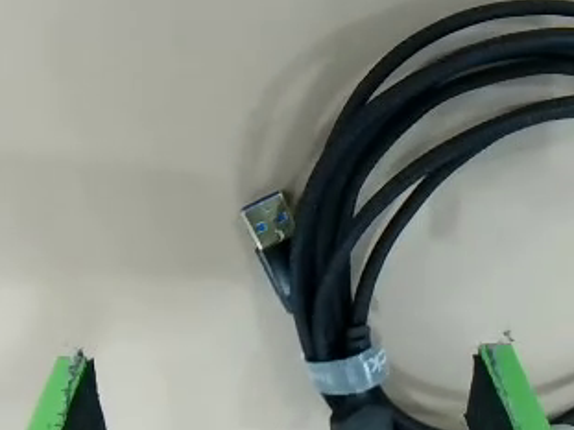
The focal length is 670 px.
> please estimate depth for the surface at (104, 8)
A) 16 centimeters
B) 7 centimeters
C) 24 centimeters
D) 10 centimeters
A
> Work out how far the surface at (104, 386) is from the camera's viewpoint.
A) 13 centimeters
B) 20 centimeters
B
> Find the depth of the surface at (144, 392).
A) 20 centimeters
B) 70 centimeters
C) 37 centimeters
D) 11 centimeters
A
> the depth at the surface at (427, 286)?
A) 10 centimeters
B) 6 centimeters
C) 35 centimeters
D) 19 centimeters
D
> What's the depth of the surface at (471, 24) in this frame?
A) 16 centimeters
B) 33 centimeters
A
